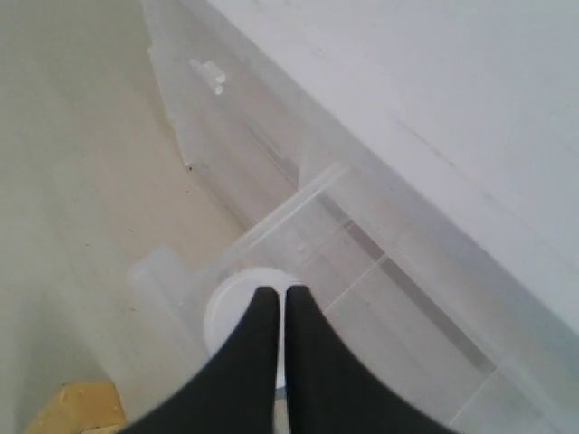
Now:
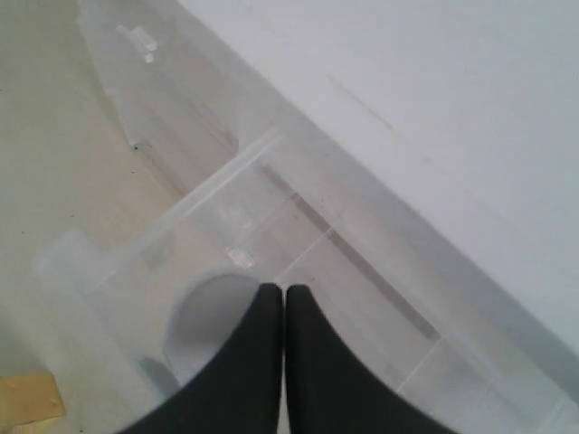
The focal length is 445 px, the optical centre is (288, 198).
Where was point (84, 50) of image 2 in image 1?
[148, 76]
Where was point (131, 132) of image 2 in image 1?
[190, 154]
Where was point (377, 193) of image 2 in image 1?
[441, 228]
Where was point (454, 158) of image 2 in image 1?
[517, 196]
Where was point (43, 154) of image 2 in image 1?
[109, 173]
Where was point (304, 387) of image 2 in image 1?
on the gripper
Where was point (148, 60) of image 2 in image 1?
[218, 92]
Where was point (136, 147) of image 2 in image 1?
[190, 168]
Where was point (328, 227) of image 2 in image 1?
[382, 254]
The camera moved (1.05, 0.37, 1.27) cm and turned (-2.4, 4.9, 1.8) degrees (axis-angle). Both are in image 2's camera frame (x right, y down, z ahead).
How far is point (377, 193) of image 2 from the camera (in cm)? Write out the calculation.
Match in image 1: (441, 228)
Lens distortion: small
Without the rotation = (441, 228) rotated by (2.4, -4.9, -1.8) degrees = (400, 205)
Shift in x = 400 - 377 = 23 px
Pixels from centre = 400 - 288 = 112 px
Depth = (focal length * move right - pixels from centre * move ahead) / shift = (445 * 1.05 - 112 * 1.27) / 23 = (467.25 - 142.24) / 23 = 325.01 / 23 = 14.1 cm
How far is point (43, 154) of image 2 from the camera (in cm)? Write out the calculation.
Match in image 1: (109, 173)
Lens distortion: small
Without the rotation = (109, 173) rotated by (2.4, -4.9, -1.8) degrees = (61, 159)
Shift in x = 61 - 43 = 18 px
Pixels from centre = 61 - 288 = -227 px
Depth = (focal length * move right - pixels from centre * move ahead) / shift = (445 * 1.05 - (-227) * 1.27) / 18 = (467.25 - (-288.29)) / 18 = 755.54 / 18 = 42.0 cm
